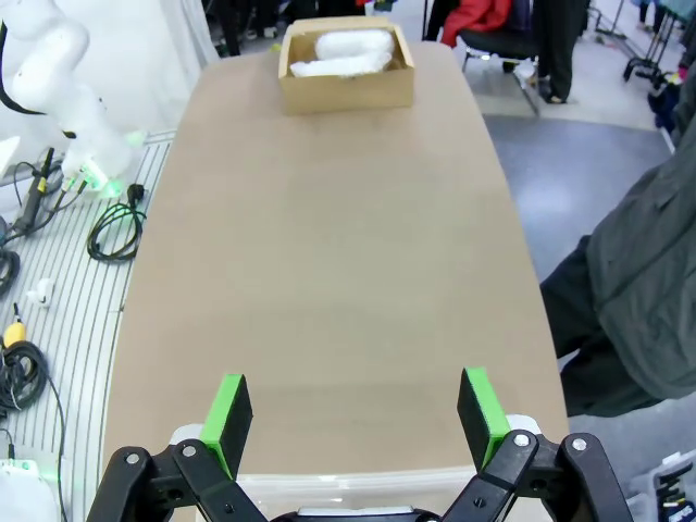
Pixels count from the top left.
Depth difference? the point at (92, 20) vs. the box @ (345, 88).
Answer: Around 610 mm, I think.
Depth difference? the wrapped clocks @ (343, 51) vs. the point at (310, 338).
Answer: Around 219 mm, I think.
Depth difference? the point at (240, 28) vs. the point at (52, 204).
Answer: Around 1642 mm, I think.
Depth difference? the point at (86, 73) vs. the point at (40, 470).
Answer: Around 1004 mm, I think.
